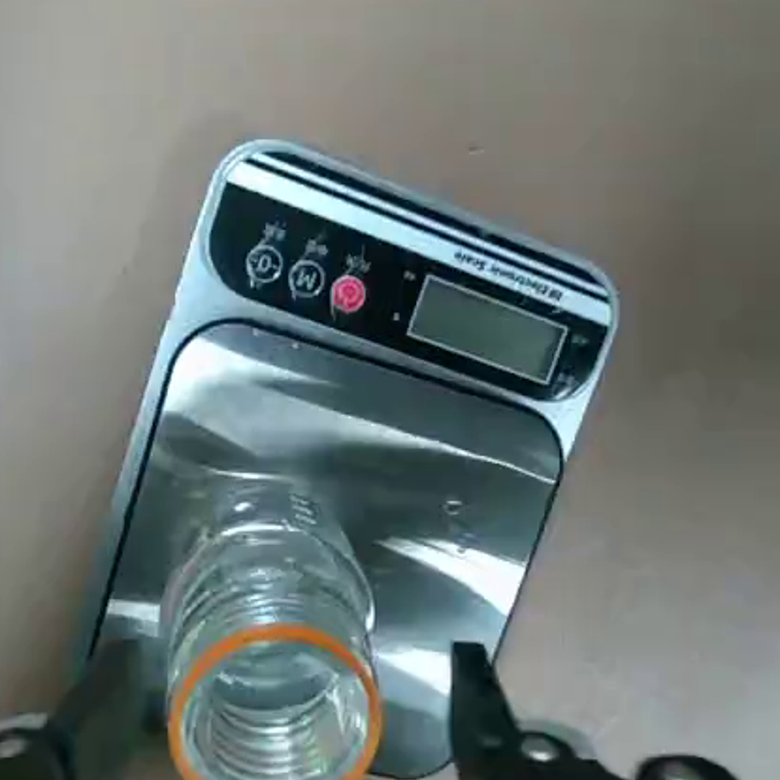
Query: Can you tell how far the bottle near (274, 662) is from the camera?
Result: 6.3 in.
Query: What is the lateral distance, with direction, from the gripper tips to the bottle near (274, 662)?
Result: 0.2 in left.
